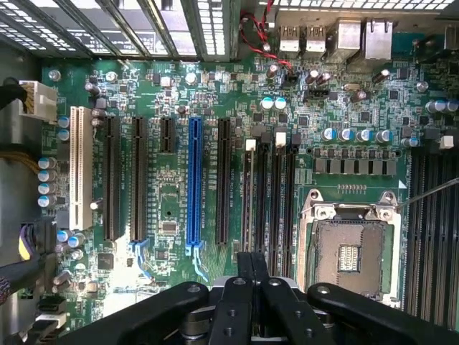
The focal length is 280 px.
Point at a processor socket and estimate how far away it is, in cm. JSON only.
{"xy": [349, 255], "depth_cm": 20.9}
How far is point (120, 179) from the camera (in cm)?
20.9
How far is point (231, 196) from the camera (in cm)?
20.9
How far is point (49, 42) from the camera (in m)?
0.180
